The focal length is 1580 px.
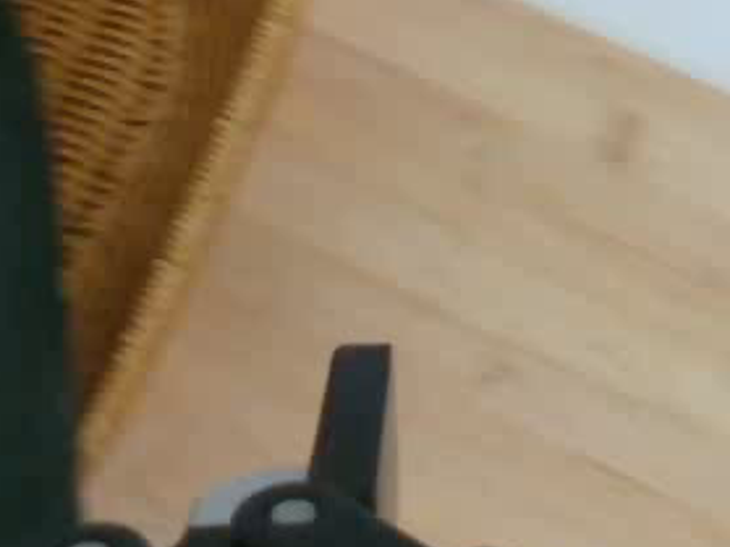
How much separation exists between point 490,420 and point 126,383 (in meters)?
0.12

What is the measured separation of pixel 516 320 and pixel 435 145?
0.222 ft

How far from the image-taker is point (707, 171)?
0.52m

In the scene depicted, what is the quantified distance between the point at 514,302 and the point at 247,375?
0.283 ft

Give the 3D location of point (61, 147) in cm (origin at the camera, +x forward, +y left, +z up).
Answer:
(51.3, 9.6, 4.0)

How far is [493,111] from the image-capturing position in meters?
0.53

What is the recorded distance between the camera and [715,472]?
47.7cm

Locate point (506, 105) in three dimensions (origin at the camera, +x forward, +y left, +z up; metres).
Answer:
(0.529, -0.047, 0.057)

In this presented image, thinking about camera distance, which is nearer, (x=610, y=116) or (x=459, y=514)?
(x=459, y=514)

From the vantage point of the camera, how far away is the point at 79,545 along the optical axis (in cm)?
13.6

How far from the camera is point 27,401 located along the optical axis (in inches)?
15.30

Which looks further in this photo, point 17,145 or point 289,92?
point 289,92

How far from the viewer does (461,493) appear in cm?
47.3

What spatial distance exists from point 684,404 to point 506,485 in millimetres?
62

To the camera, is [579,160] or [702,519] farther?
[579,160]

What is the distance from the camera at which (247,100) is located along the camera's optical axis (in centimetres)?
43.8

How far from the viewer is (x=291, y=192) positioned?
20.22 inches

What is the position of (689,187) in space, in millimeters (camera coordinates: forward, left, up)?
(517, -107, 29)

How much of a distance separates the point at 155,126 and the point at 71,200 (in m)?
0.04

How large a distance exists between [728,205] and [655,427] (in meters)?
0.08

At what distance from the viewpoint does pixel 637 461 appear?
47.8 centimetres
